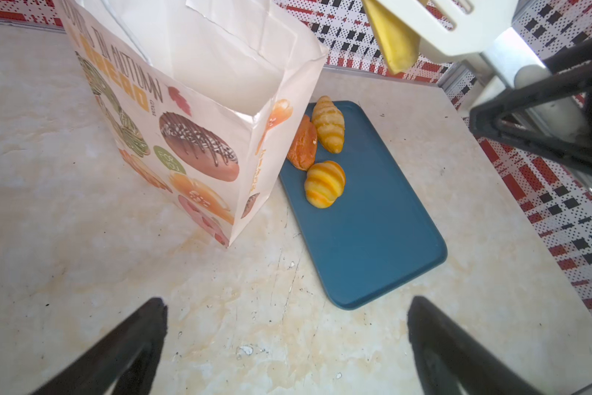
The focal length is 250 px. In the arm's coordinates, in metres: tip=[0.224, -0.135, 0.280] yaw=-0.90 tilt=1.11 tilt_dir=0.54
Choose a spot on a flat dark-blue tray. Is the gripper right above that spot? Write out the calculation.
Flat dark-blue tray: at (380, 235)
Where the gripper would land: (227, 350)
Offset right in the picture ~ 0.247 m
Offset up in the picture ~ 0.160 m
Picture right, in the arm's axes = (cos(yaw), sin(yaw)) = (cos(-0.90), sin(-0.90)) = (0.622, -0.783)
Picture up, in the arm's axes = (-sin(yaw), cos(yaw)) = (0.783, 0.622)
Move = offset right * picture right + offset up * picture up = 0.247 * (0.622, -0.783) + 0.160 * (0.783, 0.622) = (0.279, -0.094) m
Target = tip + move = (0.224, -0.135) + (0.279, -0.094) = (0.503, -0.229) m
Distance to move = sqrt(0.279**2 + (-0.094)**2) = 0.294 m
Lined up (within 0.02 m)? 0.294 >= 0.02, so no
